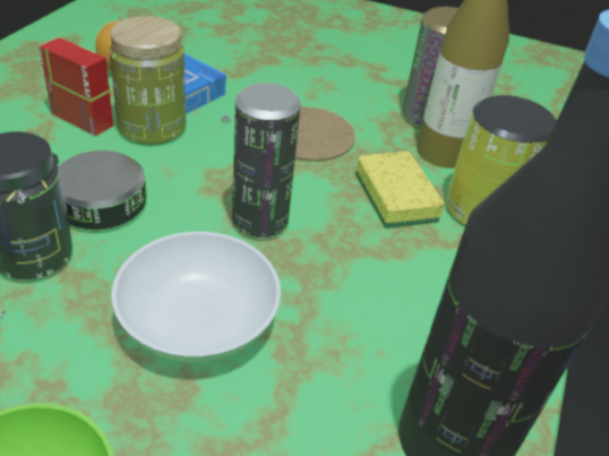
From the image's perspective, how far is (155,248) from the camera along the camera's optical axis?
0.526m

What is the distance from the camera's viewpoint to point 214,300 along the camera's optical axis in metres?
0.527

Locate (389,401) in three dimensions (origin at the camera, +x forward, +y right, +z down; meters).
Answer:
(0.478, 0.061, 0.124)

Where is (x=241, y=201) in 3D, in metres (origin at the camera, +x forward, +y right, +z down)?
(0.566, -0.055, -0.023)

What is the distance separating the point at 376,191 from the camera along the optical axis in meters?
0.627

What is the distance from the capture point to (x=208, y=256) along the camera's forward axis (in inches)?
21.40

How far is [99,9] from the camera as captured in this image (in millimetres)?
921

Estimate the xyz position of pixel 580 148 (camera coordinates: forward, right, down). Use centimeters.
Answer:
(28.4, 11.6, -3.4)

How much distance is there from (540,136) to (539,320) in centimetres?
28.0

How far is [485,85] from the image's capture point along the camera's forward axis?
0.638 meters

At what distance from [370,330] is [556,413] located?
0.472 ft

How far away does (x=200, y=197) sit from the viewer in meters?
0.628

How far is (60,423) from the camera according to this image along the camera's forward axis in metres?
0.405

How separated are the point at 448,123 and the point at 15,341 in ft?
1.472

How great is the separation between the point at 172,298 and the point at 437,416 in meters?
0.231

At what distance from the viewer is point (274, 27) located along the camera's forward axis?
0.922 meters
